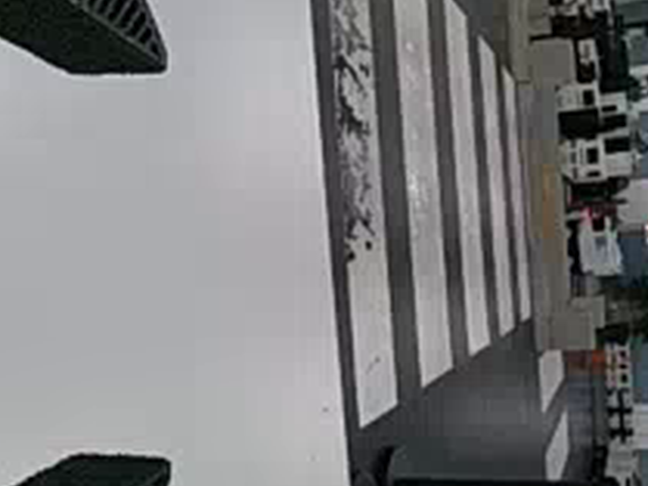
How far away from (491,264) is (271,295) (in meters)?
4.413

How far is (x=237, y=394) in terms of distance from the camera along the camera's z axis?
467 mm

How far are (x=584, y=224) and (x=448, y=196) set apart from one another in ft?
18.240

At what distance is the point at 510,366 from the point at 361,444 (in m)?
2.891

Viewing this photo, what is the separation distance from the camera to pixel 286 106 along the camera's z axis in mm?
561

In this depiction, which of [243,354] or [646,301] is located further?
[646,301]

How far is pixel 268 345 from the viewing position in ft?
1.674

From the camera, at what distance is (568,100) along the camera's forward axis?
8.574 meters

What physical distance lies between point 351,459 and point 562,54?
522.7 cm

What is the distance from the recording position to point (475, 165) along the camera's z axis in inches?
176.64

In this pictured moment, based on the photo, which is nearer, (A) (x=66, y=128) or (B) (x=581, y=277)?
(A) (x=66, y=128)

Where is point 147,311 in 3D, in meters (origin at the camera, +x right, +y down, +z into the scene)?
(-0.098, 0.039, 0.399)

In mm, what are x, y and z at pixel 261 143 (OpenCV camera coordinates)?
(-45, -75, 524)

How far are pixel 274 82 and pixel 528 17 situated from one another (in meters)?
6.515

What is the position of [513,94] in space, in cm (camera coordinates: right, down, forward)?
(175.8, -137.9, 609.1)

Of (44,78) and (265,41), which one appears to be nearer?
(44,78)

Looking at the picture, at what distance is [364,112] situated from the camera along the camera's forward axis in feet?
9.029

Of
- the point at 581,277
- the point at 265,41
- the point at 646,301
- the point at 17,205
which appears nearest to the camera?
the point at 17,205

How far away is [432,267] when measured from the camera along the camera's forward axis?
3.427 metres

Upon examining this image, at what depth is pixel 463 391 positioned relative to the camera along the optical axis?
3802 millimetres

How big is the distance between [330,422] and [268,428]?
0.102 meters

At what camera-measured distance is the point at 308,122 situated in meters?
0.594

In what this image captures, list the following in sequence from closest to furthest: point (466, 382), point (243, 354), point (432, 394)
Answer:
point (243, 354) < point (432, 394) < point (466, 382)
